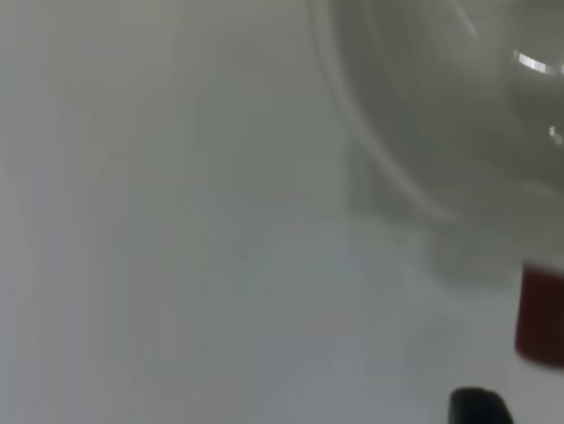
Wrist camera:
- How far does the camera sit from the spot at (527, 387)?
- About 25.0cm
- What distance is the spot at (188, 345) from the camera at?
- About 28.7cm
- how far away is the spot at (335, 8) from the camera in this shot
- About 22.2cm
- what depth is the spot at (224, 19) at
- About 23.3cm
